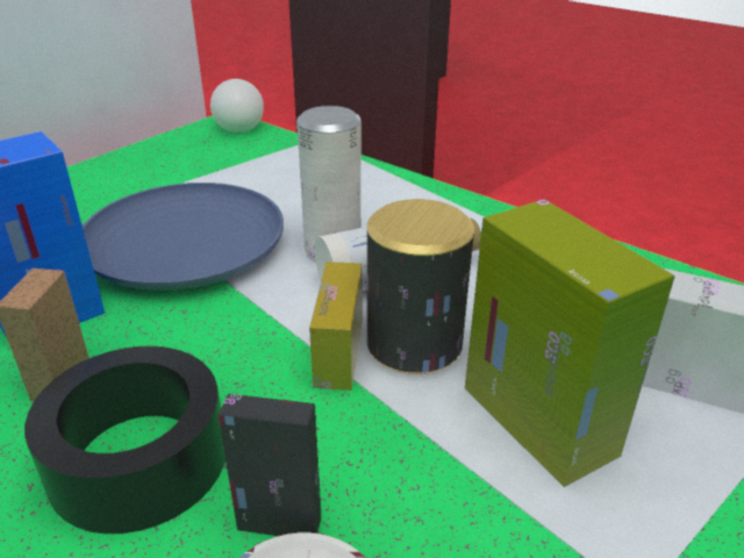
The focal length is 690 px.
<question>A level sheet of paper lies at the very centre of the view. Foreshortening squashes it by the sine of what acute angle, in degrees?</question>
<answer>34°</answer>
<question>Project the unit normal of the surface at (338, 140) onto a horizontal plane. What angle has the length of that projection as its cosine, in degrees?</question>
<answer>0°</answer>
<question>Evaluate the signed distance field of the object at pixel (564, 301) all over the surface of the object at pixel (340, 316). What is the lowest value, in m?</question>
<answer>0.080 meters</answer>
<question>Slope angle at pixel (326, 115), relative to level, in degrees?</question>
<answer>0°</answer>
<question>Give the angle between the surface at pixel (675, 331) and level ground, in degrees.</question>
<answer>90°</answer>
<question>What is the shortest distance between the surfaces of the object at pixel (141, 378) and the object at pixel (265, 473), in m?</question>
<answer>0.027 meters</answer>
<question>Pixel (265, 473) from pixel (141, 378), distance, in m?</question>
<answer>0.135 meters</answer>
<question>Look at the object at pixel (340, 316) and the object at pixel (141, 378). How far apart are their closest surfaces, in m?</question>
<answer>0.069 meters</answer>
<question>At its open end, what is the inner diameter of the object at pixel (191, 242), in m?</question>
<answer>0.181 meters</answer>
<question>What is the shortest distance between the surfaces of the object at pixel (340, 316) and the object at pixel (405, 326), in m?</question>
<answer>0.006 meters</answer>
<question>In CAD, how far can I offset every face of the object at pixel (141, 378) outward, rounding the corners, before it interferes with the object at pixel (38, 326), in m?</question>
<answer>0.029 meters</answer>
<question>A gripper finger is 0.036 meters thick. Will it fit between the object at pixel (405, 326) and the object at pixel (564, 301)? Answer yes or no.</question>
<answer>No</answer>
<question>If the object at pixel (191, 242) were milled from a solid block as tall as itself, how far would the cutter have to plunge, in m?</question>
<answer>0.019 meters</answer>
